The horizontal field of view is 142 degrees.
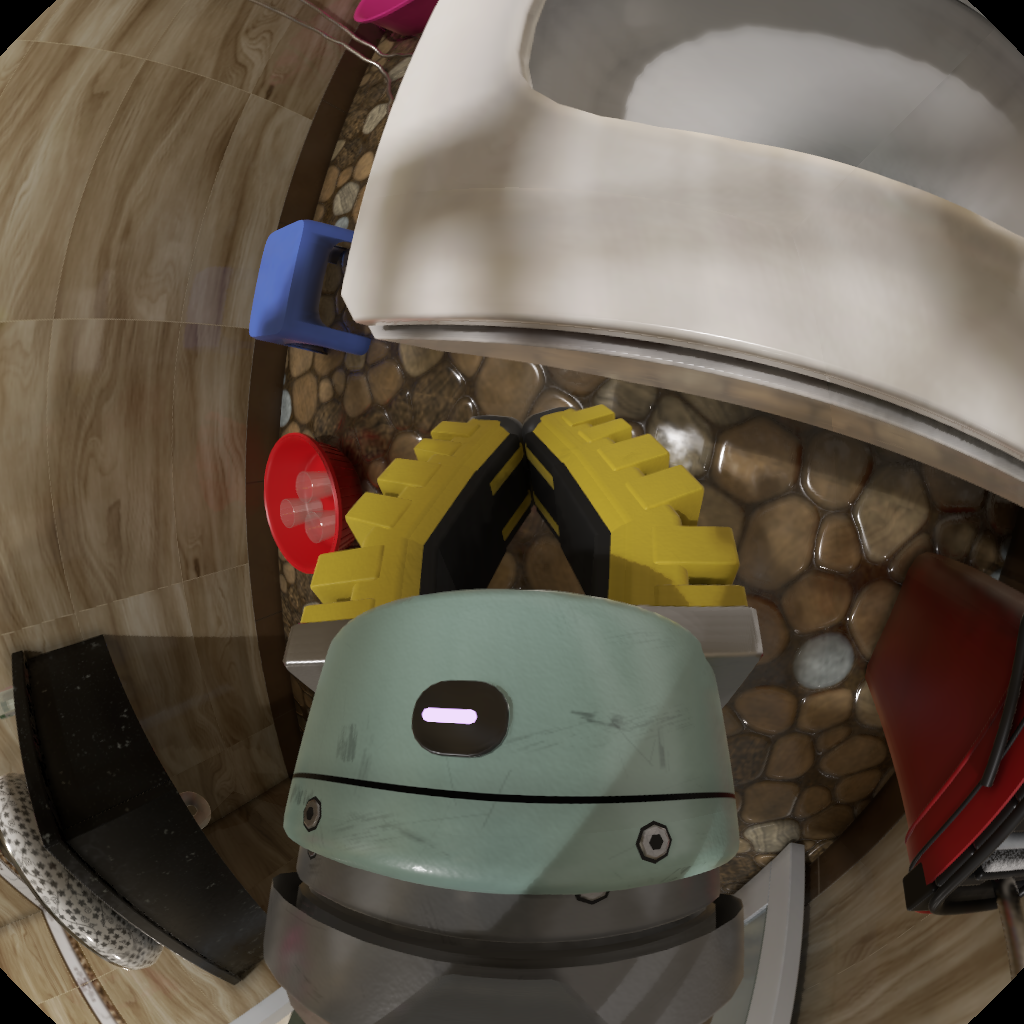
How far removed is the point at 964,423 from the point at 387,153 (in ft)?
0.813

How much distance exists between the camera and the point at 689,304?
0.324 ft

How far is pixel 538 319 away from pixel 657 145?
0.075m

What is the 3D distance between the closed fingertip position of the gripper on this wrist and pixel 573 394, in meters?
0.486

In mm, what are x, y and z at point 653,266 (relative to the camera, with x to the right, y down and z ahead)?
(41, -72, 101)

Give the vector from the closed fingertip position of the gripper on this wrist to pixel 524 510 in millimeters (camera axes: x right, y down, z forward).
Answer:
(-1, 10, 4)

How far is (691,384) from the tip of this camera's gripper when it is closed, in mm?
94

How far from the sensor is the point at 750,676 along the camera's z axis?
0.503 m

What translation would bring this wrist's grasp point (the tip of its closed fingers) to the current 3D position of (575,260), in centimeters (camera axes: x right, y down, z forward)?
(1.5, -6.8, -0.6)

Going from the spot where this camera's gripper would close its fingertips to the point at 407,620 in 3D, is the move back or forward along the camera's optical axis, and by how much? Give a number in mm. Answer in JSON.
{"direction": "back", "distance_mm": 71}

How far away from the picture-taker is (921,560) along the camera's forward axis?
34.2 centimetres

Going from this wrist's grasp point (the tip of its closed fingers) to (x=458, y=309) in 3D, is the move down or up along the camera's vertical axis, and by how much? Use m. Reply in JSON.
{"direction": "up", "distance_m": 0.061}

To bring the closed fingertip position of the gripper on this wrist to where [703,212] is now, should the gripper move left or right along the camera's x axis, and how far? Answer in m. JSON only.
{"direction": "right", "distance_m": 0.052}

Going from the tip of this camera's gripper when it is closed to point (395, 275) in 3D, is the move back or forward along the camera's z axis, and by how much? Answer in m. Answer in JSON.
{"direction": "forward", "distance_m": 0.027}

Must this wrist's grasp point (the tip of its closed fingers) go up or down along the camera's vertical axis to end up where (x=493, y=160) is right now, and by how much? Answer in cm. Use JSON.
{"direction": "up", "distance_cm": 12.2}

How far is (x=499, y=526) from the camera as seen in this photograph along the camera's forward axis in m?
0.109

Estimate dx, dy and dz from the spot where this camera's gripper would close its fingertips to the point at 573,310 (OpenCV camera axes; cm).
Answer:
(1.4, -5.1, -0.3)

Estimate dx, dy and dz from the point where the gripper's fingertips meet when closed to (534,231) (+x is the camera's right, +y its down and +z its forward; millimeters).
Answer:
(3, -83, -2)

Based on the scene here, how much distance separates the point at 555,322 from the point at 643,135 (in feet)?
0.250

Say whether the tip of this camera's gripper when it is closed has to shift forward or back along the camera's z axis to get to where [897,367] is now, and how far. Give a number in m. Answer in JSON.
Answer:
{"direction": "back", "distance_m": 0.045}
